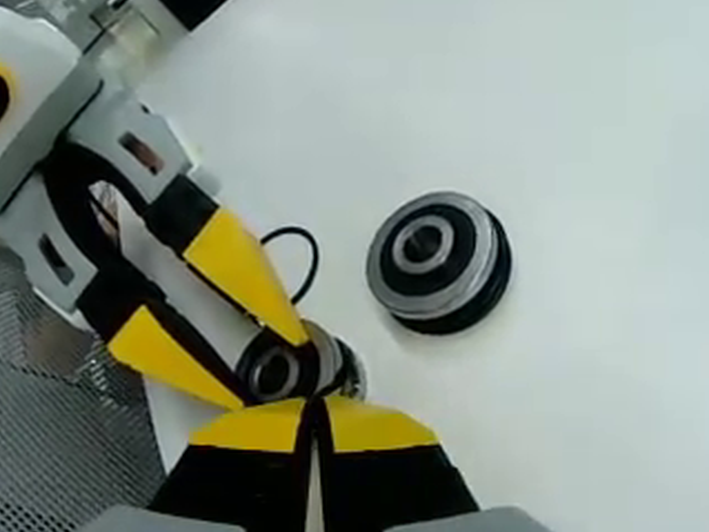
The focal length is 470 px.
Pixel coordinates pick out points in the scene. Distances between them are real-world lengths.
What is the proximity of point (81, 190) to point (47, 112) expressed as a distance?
0.047 meters

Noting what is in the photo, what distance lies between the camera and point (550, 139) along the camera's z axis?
0.511 feet

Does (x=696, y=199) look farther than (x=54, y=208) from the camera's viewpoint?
No

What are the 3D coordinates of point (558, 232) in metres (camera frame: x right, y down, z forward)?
(0.064, -0.008, 0.137)

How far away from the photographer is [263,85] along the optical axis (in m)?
0.305

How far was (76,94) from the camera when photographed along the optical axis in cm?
15.1

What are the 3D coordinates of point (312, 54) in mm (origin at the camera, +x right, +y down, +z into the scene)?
(-26, -139, 290)

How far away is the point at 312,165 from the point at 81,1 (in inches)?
204.49

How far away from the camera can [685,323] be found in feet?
0.335

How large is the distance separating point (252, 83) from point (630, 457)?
0.318 meters

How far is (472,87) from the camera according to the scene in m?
0.191

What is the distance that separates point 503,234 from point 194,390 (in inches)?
4.08

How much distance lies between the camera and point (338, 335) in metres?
0.164

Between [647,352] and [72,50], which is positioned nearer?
[647,352]

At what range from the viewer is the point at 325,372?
137 millimetres

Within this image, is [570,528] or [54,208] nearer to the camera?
[570,528]

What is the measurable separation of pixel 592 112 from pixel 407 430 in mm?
127

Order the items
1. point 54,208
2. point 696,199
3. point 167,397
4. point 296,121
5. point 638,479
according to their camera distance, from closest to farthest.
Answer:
1. point 638,479
2. point 696,199
3. point 54,208
4. point 167,397
5. point 296,121

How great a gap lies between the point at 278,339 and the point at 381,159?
0.093 meters

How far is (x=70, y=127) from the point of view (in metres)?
0.159

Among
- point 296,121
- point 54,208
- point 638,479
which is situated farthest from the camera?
point 296,121

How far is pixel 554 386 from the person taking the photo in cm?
11.6

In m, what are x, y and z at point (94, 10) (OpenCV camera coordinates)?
(-2.702, -2.591, 3.842)
